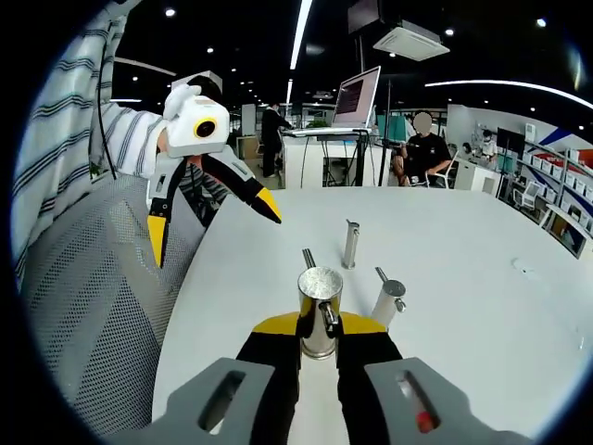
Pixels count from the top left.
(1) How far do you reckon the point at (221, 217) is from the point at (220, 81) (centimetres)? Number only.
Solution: 529.5
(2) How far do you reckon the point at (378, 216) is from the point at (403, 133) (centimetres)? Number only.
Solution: 150.7
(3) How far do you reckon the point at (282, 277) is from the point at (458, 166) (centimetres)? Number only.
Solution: 360.7
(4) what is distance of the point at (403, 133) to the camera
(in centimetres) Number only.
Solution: 146.7
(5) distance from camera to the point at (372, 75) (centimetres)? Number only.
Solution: 50.2
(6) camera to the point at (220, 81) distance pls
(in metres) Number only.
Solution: 3.580
